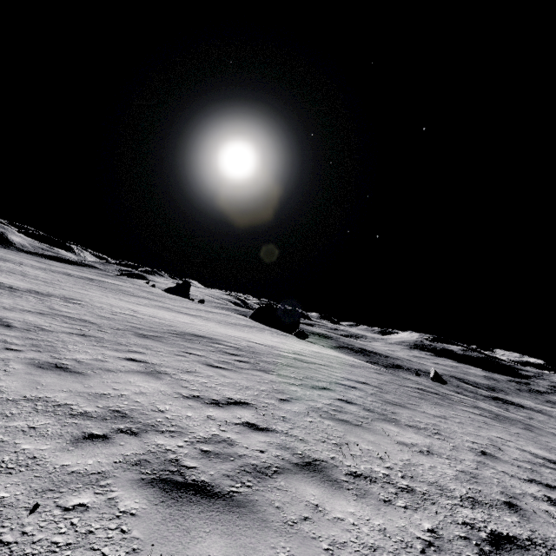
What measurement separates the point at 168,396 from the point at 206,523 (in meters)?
3.02

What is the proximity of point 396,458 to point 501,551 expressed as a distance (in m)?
1.82

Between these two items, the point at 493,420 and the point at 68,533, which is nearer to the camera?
the point at 68,533

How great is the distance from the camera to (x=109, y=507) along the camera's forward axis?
7.64ft

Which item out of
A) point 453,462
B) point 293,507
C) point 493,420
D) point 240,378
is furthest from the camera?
point 493,420

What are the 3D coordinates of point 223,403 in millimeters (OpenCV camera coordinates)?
(-1051, 2429, 5379)

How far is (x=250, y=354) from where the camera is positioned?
1231cm

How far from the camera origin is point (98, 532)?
6.85 feet

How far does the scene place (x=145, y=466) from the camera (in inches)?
117

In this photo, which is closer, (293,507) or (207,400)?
(293,507)

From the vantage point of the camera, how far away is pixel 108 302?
954 inches

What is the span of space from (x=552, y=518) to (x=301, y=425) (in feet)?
12.6

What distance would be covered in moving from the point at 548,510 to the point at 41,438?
7102mm

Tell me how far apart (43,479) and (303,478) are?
2.69 m

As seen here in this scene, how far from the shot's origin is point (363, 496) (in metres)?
3.38

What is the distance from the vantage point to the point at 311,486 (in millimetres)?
3322

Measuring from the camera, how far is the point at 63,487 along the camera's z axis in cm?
243

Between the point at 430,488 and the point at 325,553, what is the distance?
2468 millimetres

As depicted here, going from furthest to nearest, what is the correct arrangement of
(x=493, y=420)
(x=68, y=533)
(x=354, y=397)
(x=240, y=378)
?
(x=493, y=420)
(x=354, y=397)
(x=240, y=378)
(x=68, y=533)

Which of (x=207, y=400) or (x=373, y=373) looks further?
(x=373, y=373)

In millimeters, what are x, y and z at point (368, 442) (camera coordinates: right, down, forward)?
(1683, 3051, 5152)

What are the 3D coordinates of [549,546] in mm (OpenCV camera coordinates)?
(3227, 3186, 3305)

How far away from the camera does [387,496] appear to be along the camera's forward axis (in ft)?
11.5
